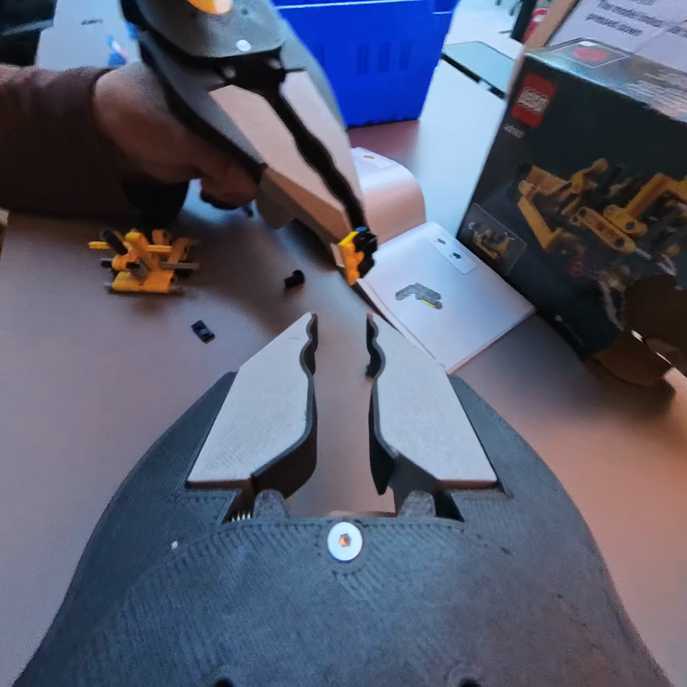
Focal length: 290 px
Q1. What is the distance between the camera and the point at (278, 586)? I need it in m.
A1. Depth: 0.045 m.

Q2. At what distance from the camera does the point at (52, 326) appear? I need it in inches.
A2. Looks like 7.9 in.

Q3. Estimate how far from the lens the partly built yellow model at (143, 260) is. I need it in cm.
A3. 20.7 cm.

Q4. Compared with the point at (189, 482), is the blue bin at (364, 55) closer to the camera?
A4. nope

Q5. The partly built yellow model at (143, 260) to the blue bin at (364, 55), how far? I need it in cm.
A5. Looks like 29.1 cm.

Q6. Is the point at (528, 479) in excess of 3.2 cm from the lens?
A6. yep

